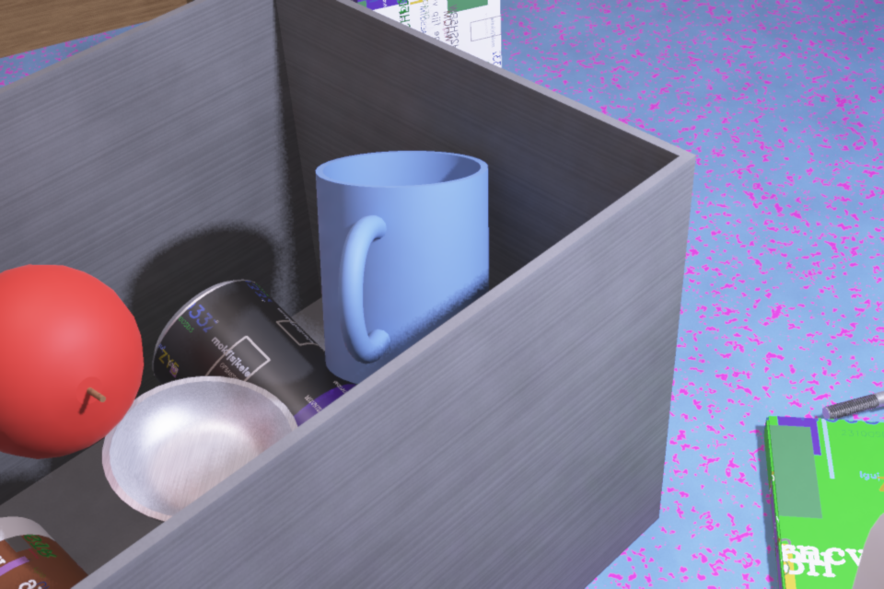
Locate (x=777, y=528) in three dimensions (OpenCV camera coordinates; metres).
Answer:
(0.162, 0.113, 0.588)

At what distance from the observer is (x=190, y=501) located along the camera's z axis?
50.4cm

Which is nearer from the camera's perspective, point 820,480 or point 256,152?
point 820,480

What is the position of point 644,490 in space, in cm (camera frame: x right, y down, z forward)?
(9.7, 9.4, 58.1)

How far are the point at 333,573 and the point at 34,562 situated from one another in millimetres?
181

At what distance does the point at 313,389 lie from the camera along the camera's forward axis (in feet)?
1.76

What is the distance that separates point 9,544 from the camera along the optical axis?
21.03 inches

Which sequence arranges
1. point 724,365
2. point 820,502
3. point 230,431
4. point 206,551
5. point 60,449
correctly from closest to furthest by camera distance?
1. point 206,551
2. point 60,449
3. point 230,431
4. point 820,502
5. point 724,365

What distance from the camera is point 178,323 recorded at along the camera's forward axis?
1.827 feet

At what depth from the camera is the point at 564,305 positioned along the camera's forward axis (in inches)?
17.58

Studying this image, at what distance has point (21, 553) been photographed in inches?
20.90

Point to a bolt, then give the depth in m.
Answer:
(854, 406), 0.647 m

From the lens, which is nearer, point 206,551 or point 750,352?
point 206,551

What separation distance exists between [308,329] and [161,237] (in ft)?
0.41

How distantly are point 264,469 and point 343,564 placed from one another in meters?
0.07

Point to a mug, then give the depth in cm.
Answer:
(404, 252), 50.5 cm

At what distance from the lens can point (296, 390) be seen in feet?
1.76

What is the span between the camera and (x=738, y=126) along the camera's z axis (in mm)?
876

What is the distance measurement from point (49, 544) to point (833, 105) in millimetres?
629
